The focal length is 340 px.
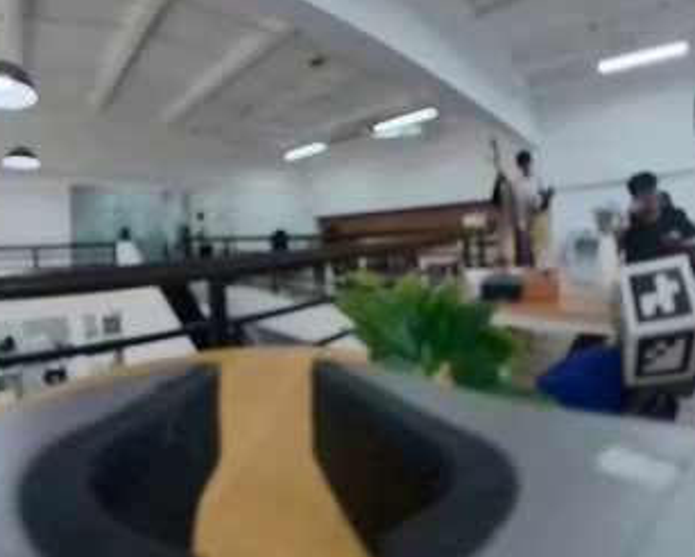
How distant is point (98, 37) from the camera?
282.0cm

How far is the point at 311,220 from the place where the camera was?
8.510 metres

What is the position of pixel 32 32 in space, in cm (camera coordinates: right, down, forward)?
(-371.6, -284.1, 225.5)

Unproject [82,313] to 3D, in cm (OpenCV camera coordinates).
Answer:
(-499.7, 94.2, 545.0)

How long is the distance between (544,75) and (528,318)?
5939 millimetres

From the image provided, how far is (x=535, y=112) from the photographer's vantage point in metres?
5.428

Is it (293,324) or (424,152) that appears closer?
(293,324)

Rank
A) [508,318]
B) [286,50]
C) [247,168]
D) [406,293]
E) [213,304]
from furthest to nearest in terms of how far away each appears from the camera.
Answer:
[247,168], [286,50], [508,318], [213,304], [406,293]

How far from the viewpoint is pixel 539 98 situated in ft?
17.911

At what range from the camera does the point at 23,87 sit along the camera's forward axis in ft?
4.566

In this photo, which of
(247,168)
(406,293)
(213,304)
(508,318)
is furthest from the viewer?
(247,168)

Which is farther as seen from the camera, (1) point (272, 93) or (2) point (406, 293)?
(1) point (272, 93)

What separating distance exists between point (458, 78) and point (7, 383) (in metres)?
8.683

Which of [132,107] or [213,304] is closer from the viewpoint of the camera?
[213,304]

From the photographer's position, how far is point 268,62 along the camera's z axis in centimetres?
407.5

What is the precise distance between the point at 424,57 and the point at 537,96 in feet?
15.624

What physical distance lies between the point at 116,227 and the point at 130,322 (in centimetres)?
195.6

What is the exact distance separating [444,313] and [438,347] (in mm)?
37

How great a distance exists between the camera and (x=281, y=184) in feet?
24.702

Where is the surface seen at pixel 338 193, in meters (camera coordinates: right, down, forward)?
(-0.161, -1.838, 7.363)

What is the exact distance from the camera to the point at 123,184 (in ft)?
18.027

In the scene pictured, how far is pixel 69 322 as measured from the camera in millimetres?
5352

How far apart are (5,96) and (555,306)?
3.447 meters
